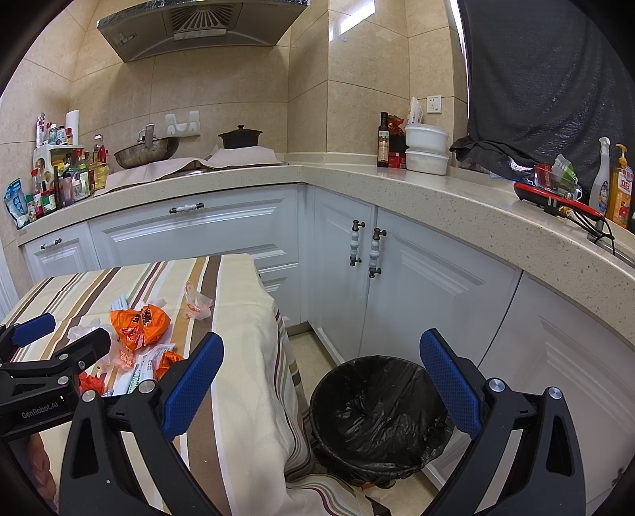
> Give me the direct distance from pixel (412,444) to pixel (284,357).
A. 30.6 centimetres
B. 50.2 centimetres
A
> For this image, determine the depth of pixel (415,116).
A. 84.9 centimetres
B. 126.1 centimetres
A
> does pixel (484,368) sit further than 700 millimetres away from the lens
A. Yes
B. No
B
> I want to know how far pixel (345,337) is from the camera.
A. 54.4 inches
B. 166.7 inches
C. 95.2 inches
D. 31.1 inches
D
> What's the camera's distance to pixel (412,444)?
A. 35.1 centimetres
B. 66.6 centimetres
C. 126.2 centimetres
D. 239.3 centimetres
A
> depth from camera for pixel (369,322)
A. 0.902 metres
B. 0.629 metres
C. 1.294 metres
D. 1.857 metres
B
